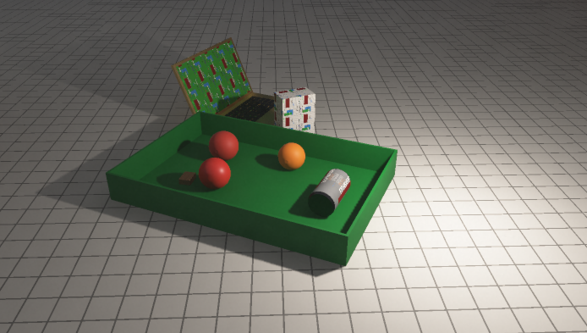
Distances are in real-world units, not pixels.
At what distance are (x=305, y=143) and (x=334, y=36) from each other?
49.88 inches

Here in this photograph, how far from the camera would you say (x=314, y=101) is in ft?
4.73

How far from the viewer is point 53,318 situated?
0.91m

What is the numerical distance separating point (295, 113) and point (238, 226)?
0.45 meters

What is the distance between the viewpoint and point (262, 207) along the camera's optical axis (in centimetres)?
121.3

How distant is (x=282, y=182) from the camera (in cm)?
131.1

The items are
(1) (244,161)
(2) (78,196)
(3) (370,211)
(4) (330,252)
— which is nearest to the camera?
(4) (330,252)

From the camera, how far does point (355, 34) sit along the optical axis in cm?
255.9

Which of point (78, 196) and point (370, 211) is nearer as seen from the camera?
point (370, 211)

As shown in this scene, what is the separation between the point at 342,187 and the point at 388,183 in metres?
0.16

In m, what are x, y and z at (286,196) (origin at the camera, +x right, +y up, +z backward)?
(-0.018, -0.073, -1.255)

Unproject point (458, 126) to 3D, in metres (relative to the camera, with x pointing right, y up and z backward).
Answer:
(0.523, 0.126, -1.617)

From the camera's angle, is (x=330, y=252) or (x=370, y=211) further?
(x=370, y=211)

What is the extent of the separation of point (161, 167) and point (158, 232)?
29.1 centimetres

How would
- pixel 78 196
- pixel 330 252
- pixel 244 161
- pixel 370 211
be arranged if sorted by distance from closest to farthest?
pixel 330 252
pixel 370 211
pixel 78 196
pixel 244 161

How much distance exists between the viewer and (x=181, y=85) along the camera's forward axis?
5.009 feet

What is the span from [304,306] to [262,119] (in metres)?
0.81

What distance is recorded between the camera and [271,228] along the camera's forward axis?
3.510ft

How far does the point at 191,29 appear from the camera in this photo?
2.62m

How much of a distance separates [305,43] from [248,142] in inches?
41.86

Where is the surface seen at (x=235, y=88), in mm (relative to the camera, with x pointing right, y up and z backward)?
(-198, 265, -1747)

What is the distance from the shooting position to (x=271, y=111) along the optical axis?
1684 mm
